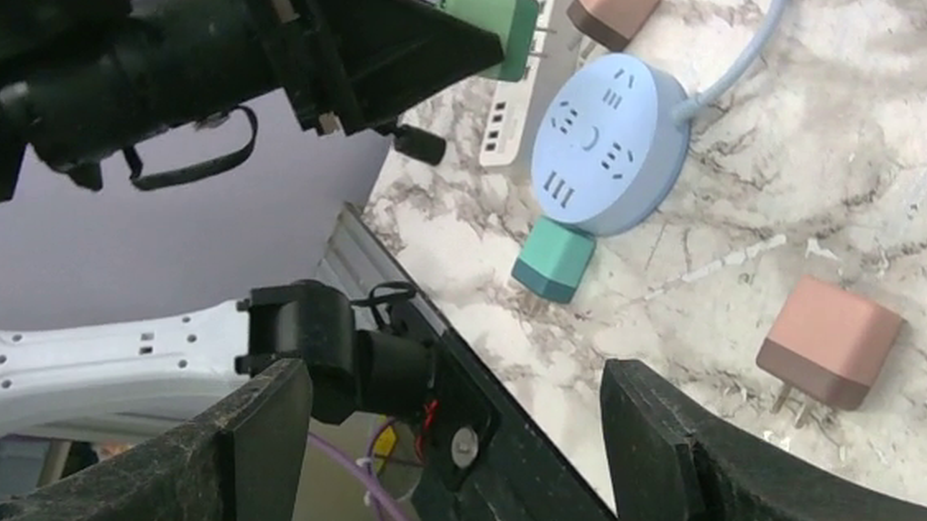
Prompt: If the camera swivels sideways, in which direction, left or right, does the round blue socket hub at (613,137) get centred before it is lost?
(A) right
(B) left
Response: (A) right

Prompt: If the round blue socket hub swapped spots with whatever lies at the centre of the frame, would the round blue socket hub head left or right?
(A) left
(B) right
Response: (A) left

